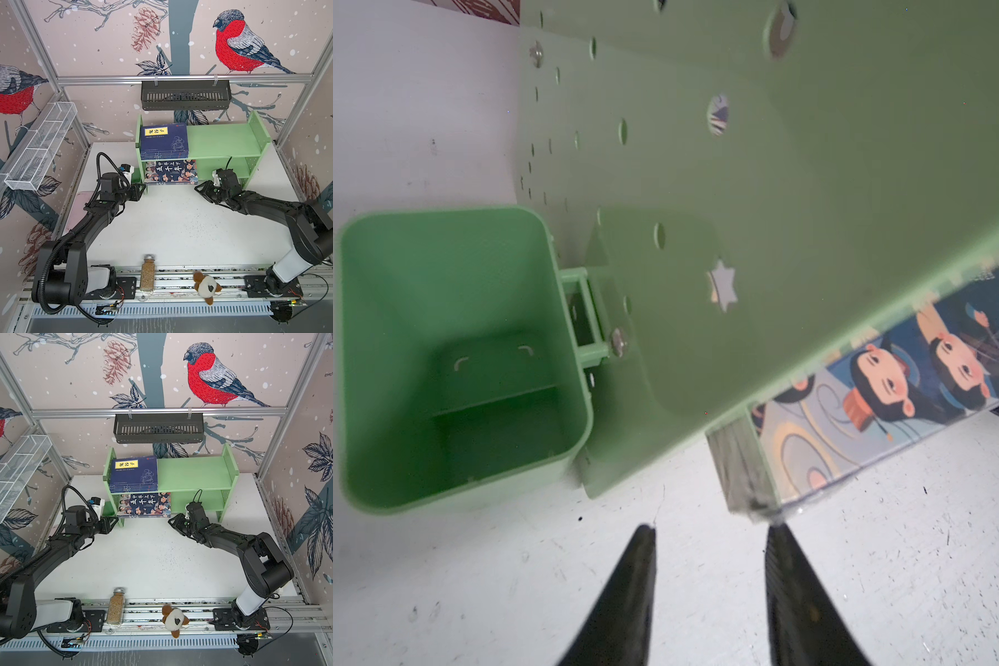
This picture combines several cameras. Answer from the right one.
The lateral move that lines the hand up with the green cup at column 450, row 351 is thirteen centimetres to the left.
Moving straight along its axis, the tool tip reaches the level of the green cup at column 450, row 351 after eleven centimetres.
